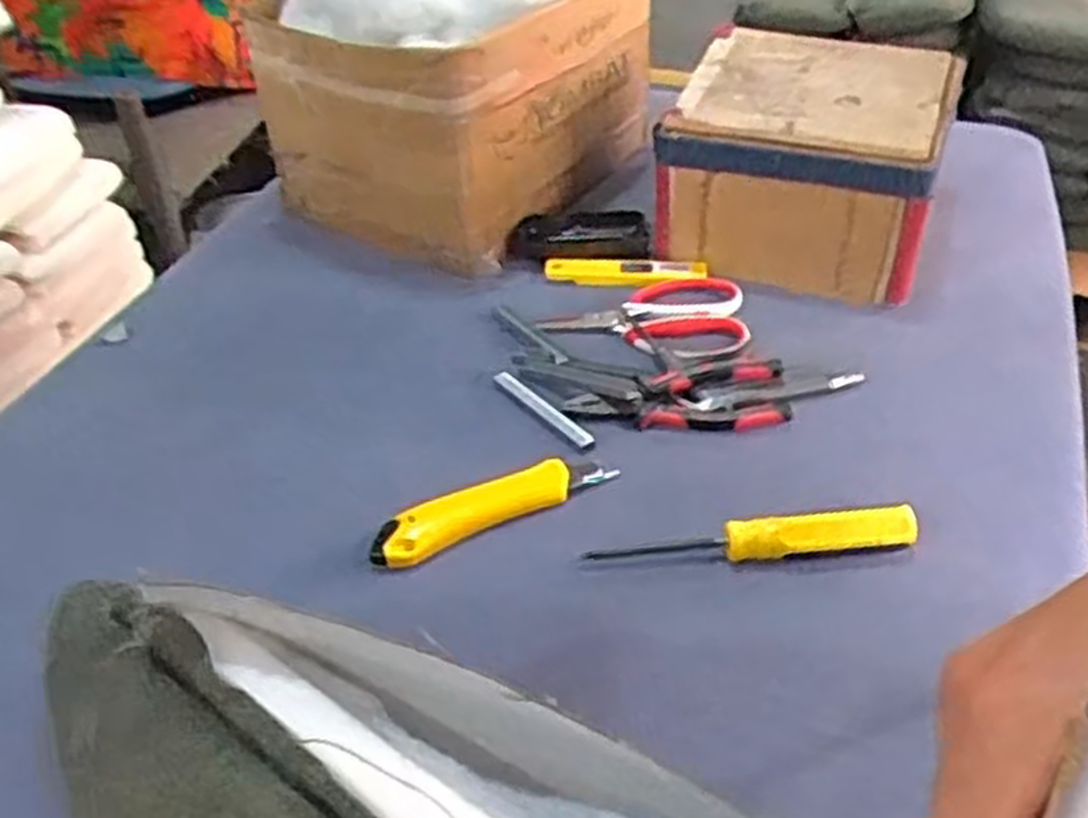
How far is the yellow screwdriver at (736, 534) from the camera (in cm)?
62.4
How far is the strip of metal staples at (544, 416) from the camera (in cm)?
74.0
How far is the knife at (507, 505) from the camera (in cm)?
66.3
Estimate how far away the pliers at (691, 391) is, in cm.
73.0
